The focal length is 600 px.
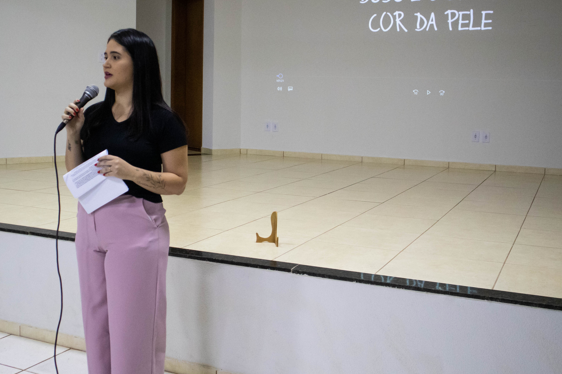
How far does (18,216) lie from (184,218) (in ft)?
3.15

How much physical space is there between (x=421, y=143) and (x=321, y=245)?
4.35 m

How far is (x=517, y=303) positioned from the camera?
78.7 inches

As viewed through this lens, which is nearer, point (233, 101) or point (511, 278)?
point (511, 278)

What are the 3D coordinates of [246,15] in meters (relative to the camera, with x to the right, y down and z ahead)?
(-0.45, -2.24, 7.78)

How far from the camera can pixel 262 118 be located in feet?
25.7

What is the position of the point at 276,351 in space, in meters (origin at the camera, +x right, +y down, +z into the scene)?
(-0.02, 0.64, 2.34)

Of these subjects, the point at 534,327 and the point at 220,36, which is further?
the point at 220,36

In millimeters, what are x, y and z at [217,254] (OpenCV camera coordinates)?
(-261, 279, 2464)

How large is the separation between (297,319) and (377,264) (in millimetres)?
530

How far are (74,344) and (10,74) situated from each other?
424 cm

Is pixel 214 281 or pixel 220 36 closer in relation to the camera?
pixel 214 281

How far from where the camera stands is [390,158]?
283 inches

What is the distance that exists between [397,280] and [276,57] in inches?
230

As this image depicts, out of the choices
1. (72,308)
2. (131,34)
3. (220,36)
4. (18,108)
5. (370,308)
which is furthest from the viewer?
(220,36)

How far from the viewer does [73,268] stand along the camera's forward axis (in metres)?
2.67

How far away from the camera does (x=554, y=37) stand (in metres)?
6.32

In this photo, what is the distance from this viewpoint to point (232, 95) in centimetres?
782

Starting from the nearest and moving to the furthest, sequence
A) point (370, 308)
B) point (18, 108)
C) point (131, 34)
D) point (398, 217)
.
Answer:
point (131, 34)
point (370, 308)
point (398, 217)
point (18, 108)

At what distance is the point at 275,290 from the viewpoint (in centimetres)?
232

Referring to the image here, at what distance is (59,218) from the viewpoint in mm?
2533

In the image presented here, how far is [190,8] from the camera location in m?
8.32

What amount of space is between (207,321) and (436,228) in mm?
1633
